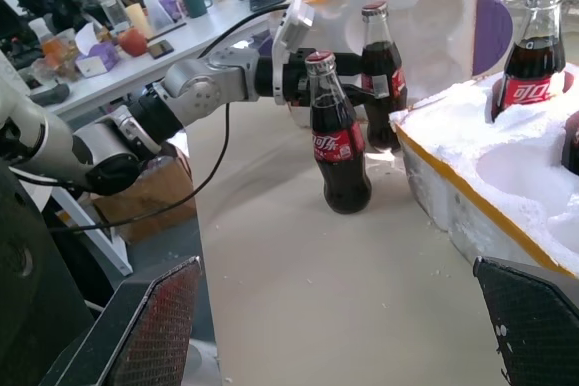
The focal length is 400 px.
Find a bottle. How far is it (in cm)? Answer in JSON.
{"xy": [338, 140], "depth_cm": 39.9}
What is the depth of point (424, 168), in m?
0.370
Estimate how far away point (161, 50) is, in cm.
129.3
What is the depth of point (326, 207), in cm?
49.2
